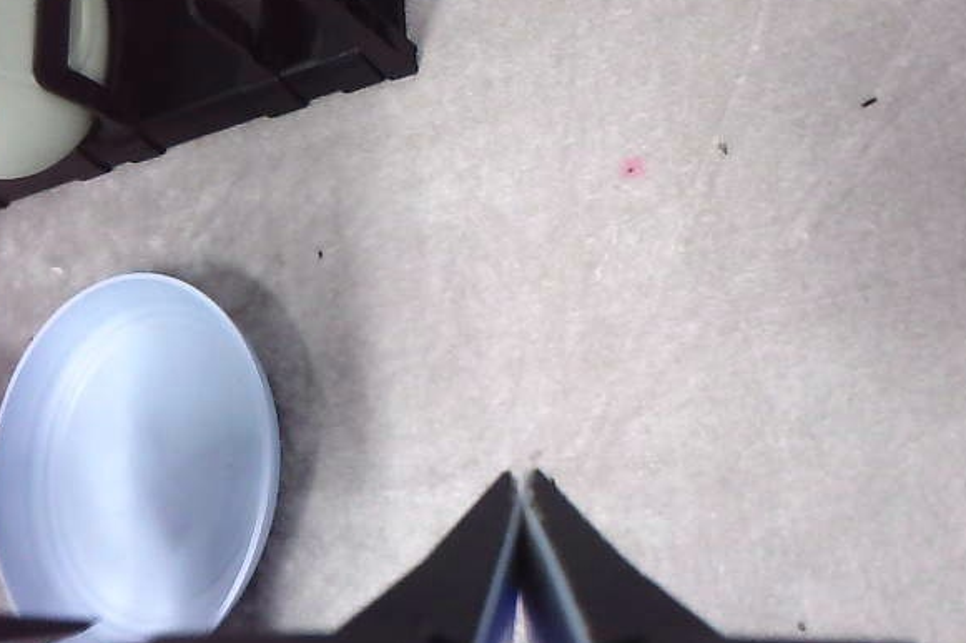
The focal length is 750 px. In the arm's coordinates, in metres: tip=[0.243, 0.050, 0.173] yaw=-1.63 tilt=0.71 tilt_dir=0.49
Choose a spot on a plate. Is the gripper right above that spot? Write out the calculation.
Plate: at (133, 476)
Going straight down, the gripper lands at: (701, 504)
Offset right in the picture ~ -0.301 m
Offset up in the picture ~ 0.015 m
Picture right, in the arm's axes = (cos(yaw), sin(yaw)) = (cos(-1.63), sin(-1.63)) = (-0.059, -0.998)
Picture up, in the arm's axes = (-sin(yaw), cos(yaw)) = (0.998, -0.059)
Move = offset right * picture right + offset up * picture up = -0.301 * (-0.059, -0.998) + 0.015 * (0.998, -0.059) = (0.033, 0.300) m
Goal = tip + move = (0.243, 0.050) + (0.033, 0.300) = (0.276, 0.350) m
Distance to move = sqrt(0.033**2 + 0.300**2) = 0.302 m
Lined up (within 0.02 m)? 0.302 >= 0.02, so no
